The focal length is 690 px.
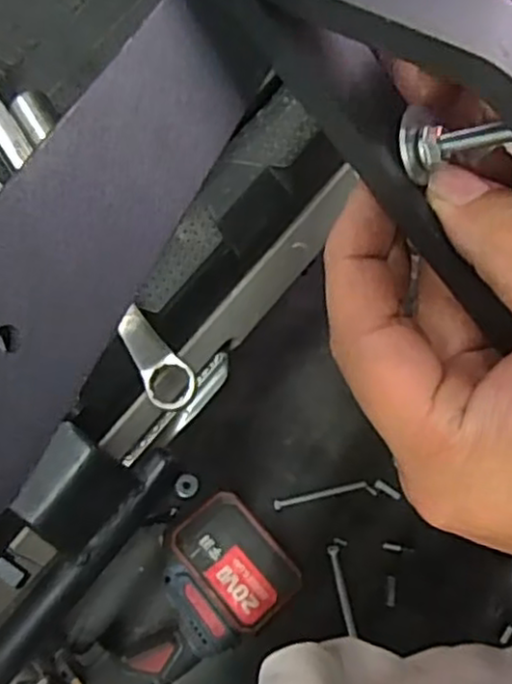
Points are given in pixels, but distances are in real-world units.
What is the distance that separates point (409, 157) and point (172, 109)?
76 millimetres

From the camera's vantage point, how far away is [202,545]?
0.599 m

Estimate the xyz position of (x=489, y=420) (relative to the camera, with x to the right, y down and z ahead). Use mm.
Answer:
(56, 19, 173)

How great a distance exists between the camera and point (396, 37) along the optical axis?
0.158m

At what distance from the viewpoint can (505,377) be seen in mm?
181

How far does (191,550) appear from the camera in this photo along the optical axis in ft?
1.962

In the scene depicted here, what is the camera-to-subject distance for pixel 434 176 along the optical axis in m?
0.200

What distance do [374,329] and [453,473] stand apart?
42 mm

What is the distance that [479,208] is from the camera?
0.189 m

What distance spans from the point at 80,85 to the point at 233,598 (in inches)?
16.62

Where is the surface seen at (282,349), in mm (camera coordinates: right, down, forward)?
(26, 8, 742)

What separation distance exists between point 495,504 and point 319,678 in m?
0.092

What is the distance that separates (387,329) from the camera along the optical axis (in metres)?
0.187

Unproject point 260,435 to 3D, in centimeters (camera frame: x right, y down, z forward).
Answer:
(0.4, 9.6, 71.3)

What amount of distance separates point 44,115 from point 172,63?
24.9 cm

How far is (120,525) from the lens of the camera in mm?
362

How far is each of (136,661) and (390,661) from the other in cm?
36.0

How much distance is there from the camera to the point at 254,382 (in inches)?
28.73
